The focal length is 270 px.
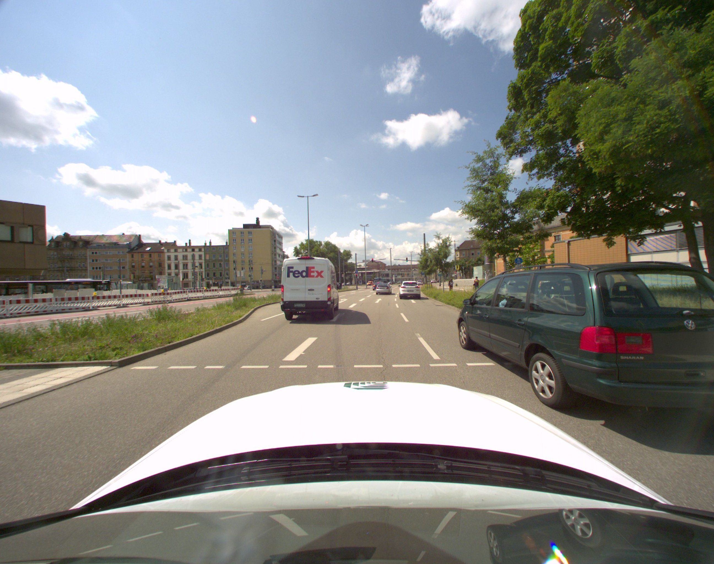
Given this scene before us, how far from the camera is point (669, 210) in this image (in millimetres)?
11374

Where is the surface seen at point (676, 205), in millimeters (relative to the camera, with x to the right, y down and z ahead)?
(12393, -2933, 10510)

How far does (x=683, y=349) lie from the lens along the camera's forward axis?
7.23 ft

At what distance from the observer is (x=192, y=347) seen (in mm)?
6438

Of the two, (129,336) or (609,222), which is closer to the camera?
(129,336)

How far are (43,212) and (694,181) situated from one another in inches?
1401

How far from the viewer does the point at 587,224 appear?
13345mm

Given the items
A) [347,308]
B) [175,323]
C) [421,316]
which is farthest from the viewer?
[347,308]

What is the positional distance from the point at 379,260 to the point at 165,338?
159 ft

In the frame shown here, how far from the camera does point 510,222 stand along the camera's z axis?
9.68 m

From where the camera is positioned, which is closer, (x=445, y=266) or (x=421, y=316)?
(x=421, y=316)

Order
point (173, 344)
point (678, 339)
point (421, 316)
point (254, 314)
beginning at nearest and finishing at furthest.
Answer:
point (678, 339)
point (173, 344)
point (421, 316)
point (254, 314)

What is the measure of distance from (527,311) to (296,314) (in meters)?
8.91

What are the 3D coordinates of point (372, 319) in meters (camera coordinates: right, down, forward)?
(0.44, 1.61, 11.17)

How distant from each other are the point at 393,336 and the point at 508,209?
6685 millimetres

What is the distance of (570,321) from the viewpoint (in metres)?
2.88

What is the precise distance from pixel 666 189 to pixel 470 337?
940 centimetres

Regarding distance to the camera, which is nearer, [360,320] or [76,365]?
[76,365]

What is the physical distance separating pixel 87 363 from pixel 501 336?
740cm

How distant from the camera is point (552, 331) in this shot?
3.13 m

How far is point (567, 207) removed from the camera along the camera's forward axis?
1603 centimetres

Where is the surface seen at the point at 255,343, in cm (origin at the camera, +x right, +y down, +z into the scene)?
(-273, 160, 682)

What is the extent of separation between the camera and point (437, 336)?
743 cm
